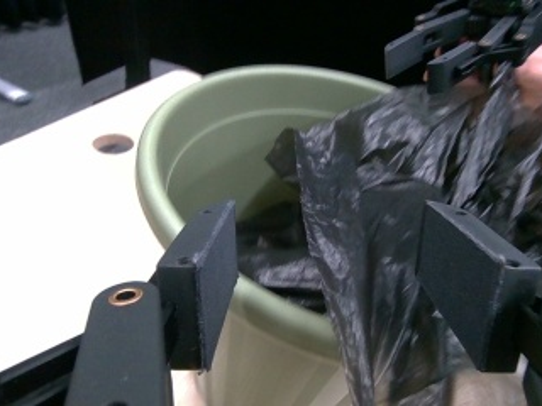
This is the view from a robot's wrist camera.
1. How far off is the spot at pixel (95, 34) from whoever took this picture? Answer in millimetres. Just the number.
1469
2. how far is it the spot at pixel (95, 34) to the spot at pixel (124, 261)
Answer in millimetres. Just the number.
1424
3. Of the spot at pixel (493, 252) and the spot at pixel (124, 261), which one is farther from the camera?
spot at pixel (124, 261)
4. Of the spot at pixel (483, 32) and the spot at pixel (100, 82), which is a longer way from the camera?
spot at pixel (100, 82)
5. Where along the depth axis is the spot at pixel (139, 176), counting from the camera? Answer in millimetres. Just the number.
154
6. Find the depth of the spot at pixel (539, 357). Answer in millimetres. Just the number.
61
